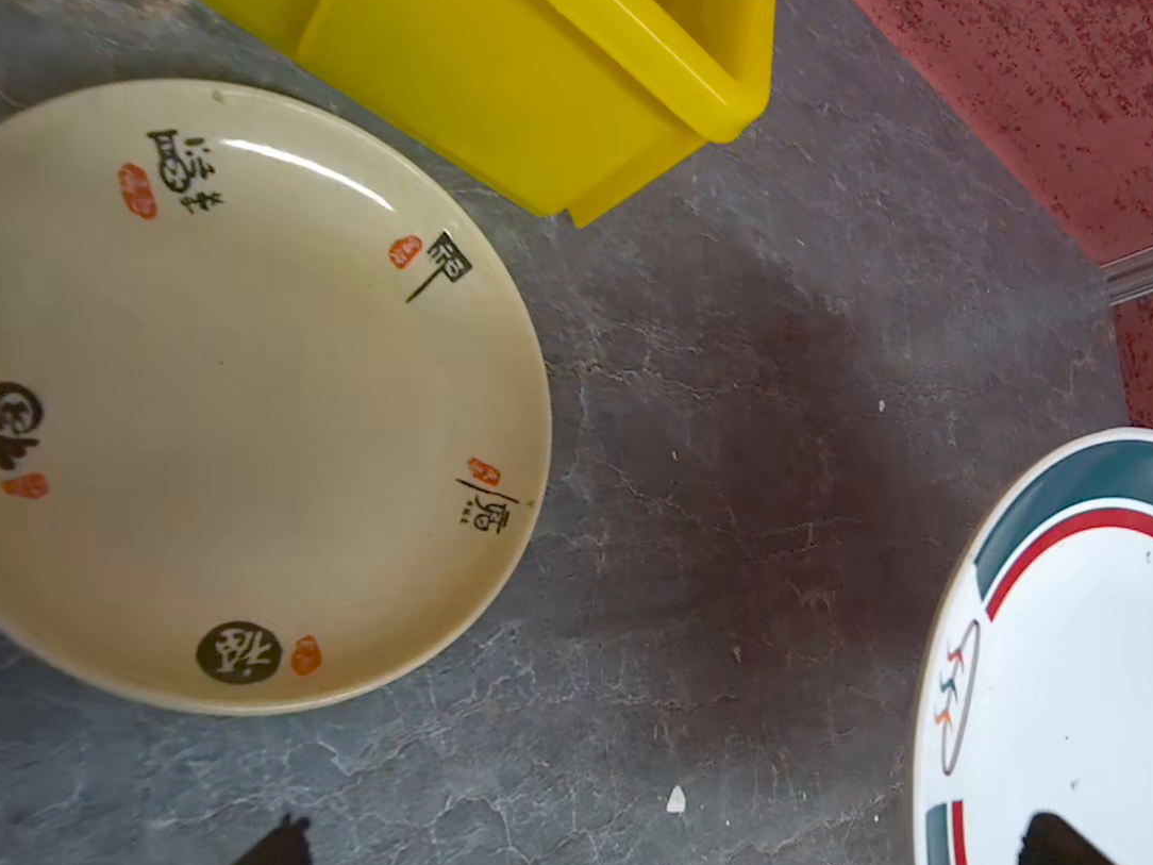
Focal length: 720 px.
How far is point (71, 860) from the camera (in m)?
0.15
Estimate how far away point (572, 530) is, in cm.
25.4
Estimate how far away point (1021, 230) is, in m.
0.63
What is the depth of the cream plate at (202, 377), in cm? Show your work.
Physical size ≈ 14.7 cm
Opposite edges: (38, 653), (374, 138)
Apparent size = √((374 - 38)² + (653 - 138)²) = 615 px
Distance from the camera = focal length × physical size / apparent size = 720 × 14.7 / 615 = 17.2 cm
